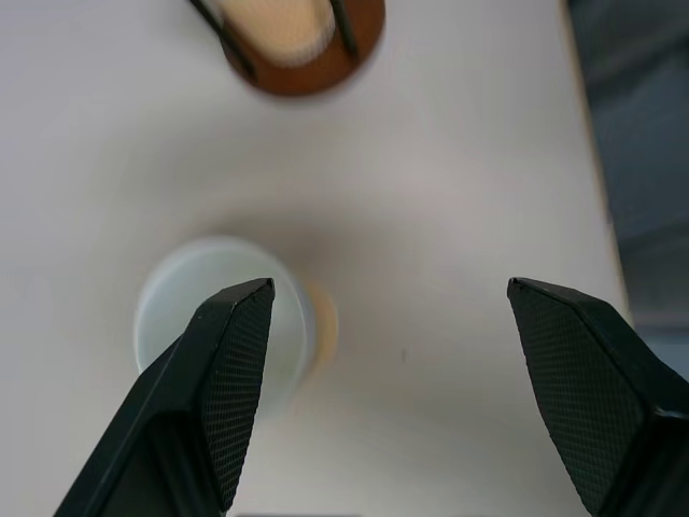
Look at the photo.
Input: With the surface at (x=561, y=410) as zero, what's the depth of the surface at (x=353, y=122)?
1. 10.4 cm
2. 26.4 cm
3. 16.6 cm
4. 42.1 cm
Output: 3
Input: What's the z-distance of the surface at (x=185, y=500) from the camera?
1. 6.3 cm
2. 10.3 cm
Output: 1
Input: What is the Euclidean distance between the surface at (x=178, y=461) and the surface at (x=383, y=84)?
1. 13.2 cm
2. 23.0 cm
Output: 2
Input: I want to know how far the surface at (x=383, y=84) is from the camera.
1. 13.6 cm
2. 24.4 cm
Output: 2
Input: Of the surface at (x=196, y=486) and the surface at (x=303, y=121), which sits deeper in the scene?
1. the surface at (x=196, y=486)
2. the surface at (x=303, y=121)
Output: 2
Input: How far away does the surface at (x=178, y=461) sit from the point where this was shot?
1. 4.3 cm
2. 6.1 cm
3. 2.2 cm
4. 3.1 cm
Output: 2
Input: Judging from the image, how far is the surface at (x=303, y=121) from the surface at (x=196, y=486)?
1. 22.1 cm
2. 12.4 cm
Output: 1
